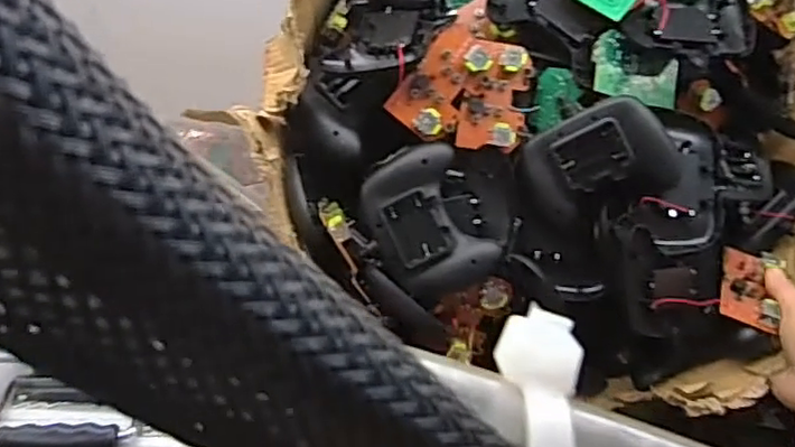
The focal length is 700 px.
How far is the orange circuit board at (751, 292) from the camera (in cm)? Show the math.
Endpoints: (726, 248), (776, 334)
Real span ≈ 8.7 cm
Span in pixels = √((776 − 726)² + (334 − 248)²) = 99 px
Depth = focal length × real span / span in pixels = 700 × 8.7 / 99 = 61.5 cm
